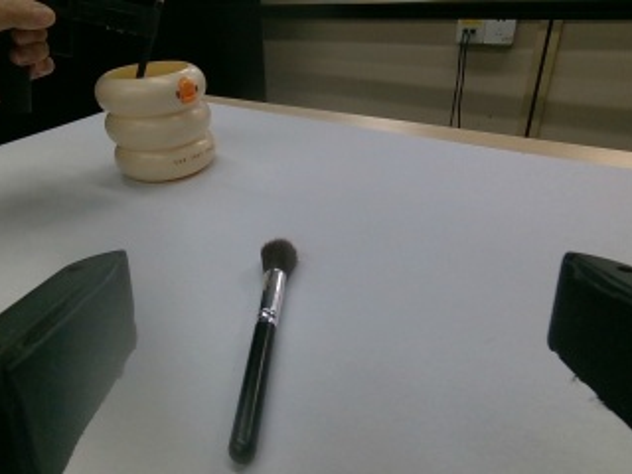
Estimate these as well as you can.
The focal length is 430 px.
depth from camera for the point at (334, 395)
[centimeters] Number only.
20.6
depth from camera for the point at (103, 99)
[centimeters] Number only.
38.0
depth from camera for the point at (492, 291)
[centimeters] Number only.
26.4
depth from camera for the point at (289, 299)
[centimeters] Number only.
26.6
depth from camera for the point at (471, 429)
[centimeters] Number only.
18.9
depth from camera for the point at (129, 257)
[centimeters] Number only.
31.2
